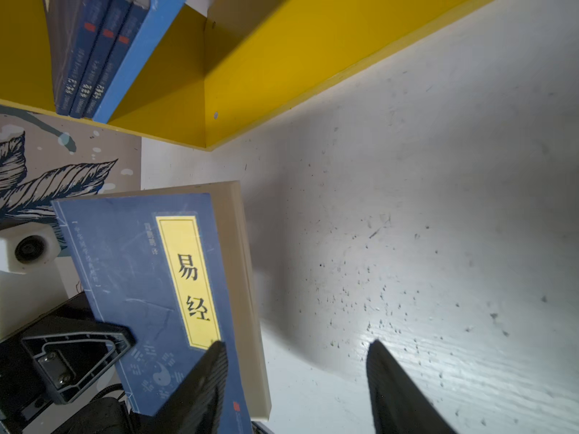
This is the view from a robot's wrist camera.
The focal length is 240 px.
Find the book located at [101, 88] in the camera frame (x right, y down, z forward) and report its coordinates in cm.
(-17.1, -10.3, 21.3)
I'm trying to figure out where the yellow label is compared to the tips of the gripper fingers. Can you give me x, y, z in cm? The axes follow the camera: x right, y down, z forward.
(-7.0, -4.0, 5.2)
